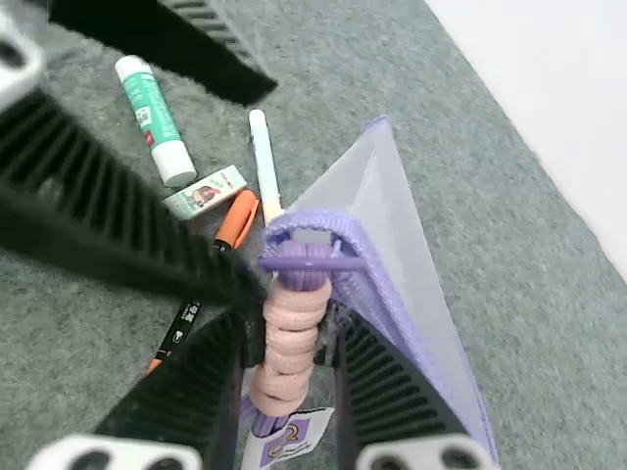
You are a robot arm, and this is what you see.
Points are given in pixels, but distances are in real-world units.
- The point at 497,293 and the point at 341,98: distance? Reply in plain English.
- In the real scene, the point at 497,293 and the point at 341,98 are separated by 20.9 cm, point to point.
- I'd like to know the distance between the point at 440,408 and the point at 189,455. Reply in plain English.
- The point at 189,455 lies at a distance from the point at 440,408 of about 4.8 cm.
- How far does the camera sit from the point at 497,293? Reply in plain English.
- The distance from the camera to the point at 497,293 is 37.3 cm.
